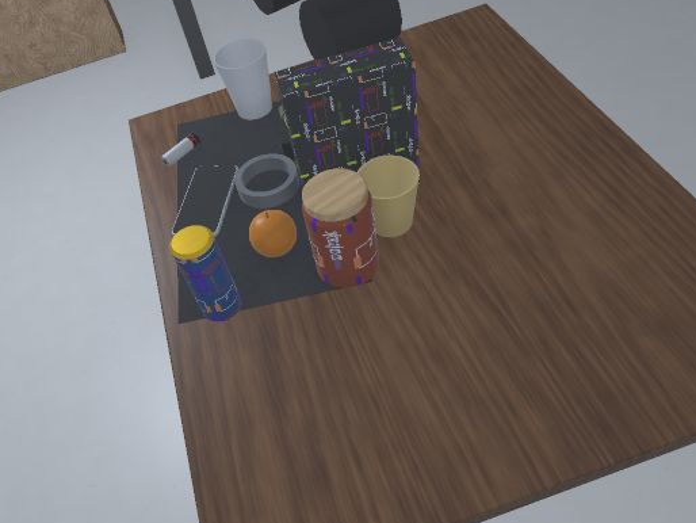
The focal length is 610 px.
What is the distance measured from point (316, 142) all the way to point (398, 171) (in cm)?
11.9

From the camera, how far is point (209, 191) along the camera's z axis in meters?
0.94

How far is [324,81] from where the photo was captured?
0.75 m

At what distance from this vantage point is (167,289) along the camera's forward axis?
836 millimetres

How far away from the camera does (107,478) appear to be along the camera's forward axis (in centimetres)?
130.1

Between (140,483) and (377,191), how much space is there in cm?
87.5

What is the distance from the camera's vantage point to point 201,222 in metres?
0.90

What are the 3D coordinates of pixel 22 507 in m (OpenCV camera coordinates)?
(-0.719, 0.541, 1.280)

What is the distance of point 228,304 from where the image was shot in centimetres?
76.3

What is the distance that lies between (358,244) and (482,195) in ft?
0.77

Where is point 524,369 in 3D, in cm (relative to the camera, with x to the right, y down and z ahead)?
(19.8, 12.1, 69.0)

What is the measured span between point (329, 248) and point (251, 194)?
0.22 metres

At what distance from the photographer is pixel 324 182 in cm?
72.9

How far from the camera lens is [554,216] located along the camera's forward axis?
83.4cm

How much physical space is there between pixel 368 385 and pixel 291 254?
0.778 feet

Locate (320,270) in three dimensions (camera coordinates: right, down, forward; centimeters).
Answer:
(-3.6, 1.1, 79.0)

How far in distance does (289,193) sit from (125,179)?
1.25 meters

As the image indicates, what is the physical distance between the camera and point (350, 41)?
904mm
